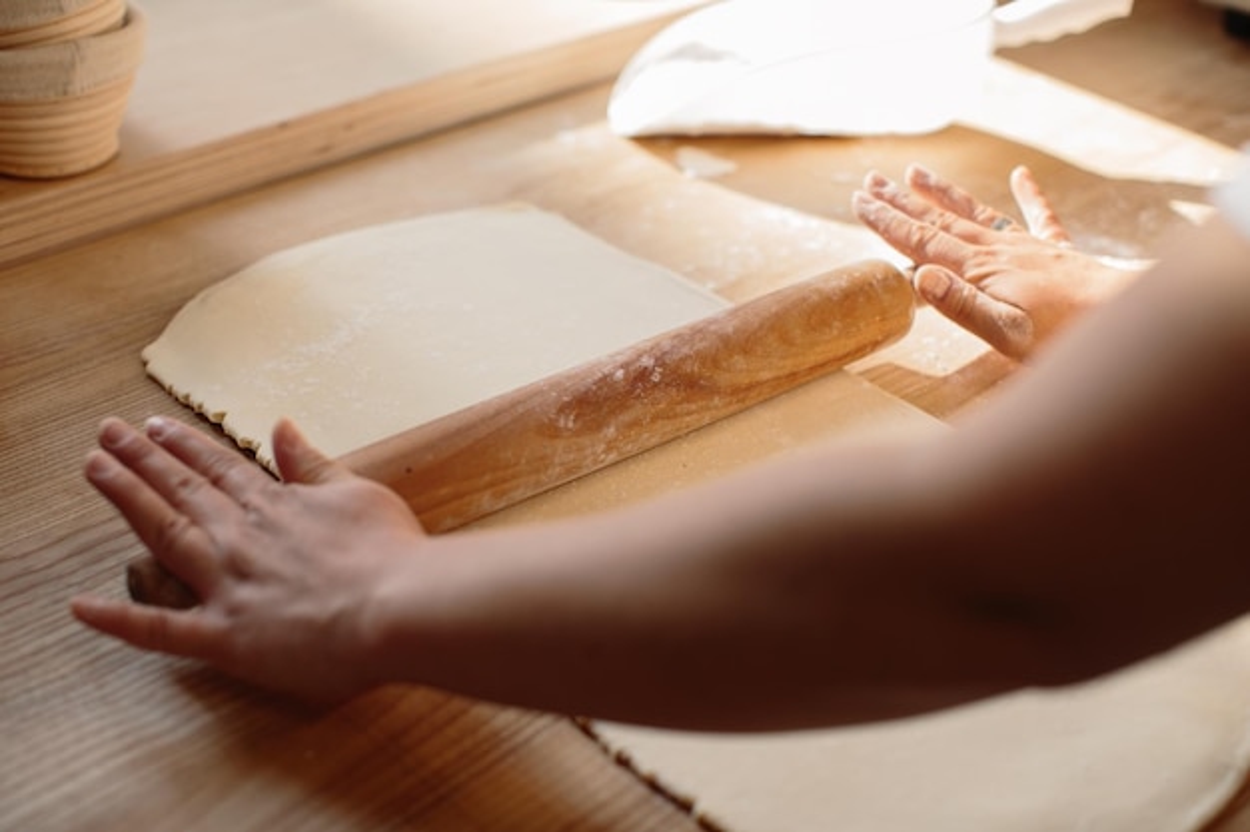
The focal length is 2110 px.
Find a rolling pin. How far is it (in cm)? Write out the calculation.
Pixel: (618, 406)
Edge pixels: (132, 591), (911, 292)
Size in pixels = sqrt((911 - 132)^2 + (591 - 292)^2) = 834 px
Physical size: about 37.9 cm
Depth = focal length * physical size / size in pixels = 2110 * 37.9 / 834 = 95.9 cm
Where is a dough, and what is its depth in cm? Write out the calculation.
Pixel: (408, 326)
Edge pixels: (148, 370), (719, 298)
Size in pixels = sqrt((719 - 148)^2 + (370 - 298)^2) = 576 px
Physical size: about 29.2 cm
Depth = focal length * physical size / size in pixels = 2110 * 29.2 / 576 = 107.0 cm
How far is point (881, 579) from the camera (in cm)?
67.0
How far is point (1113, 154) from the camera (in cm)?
127.9
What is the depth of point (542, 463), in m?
0.931
